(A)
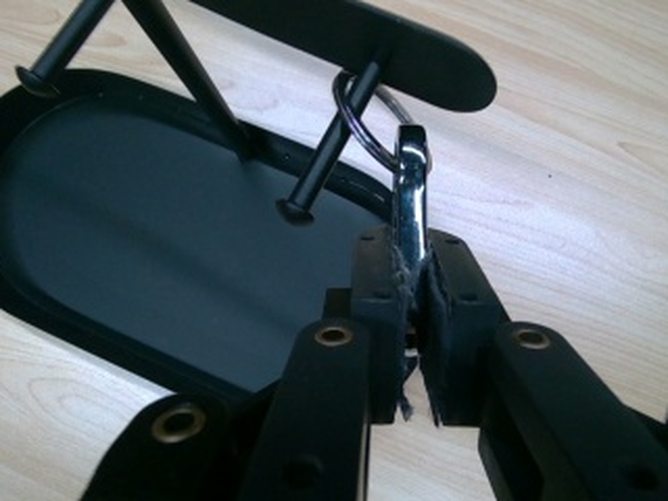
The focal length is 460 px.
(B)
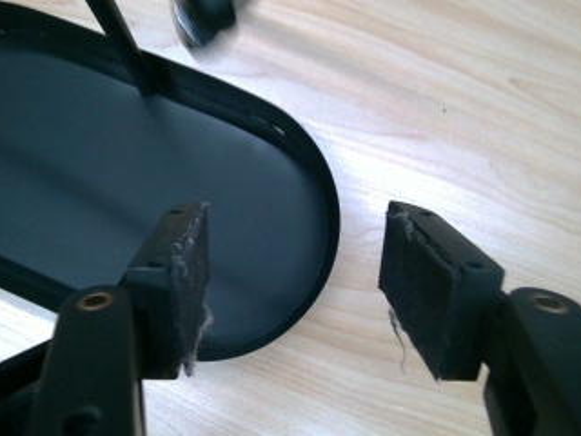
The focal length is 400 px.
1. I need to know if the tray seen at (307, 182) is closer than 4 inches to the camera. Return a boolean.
false
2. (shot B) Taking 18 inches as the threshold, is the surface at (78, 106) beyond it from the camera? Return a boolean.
false
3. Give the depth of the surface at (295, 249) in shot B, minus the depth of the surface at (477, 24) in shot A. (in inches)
-2.2 inches
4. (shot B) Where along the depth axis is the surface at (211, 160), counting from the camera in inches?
9.7 inches
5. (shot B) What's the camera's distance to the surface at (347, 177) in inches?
10.0 inches
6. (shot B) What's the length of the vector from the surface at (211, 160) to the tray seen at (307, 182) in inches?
2.5 inches
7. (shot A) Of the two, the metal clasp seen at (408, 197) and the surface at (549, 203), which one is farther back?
the surface at (549, 203)
